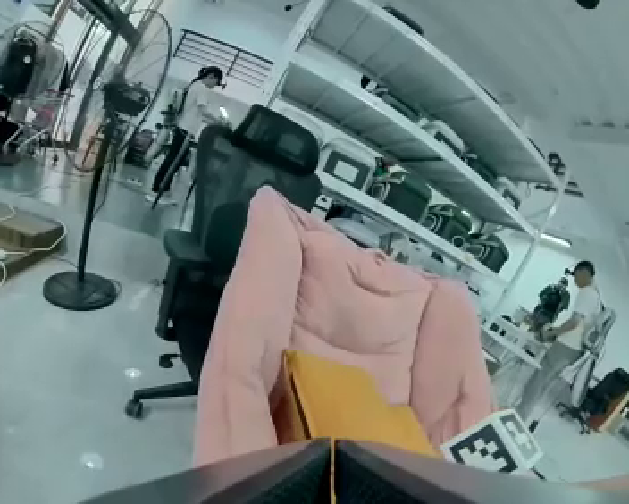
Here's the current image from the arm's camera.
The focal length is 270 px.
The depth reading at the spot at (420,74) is 1.4 metres.
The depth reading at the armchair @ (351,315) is 0.6 metres.
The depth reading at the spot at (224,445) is 0.2 metres.
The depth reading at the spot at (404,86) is 1.7 metres.
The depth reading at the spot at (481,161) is 1.6 metres.
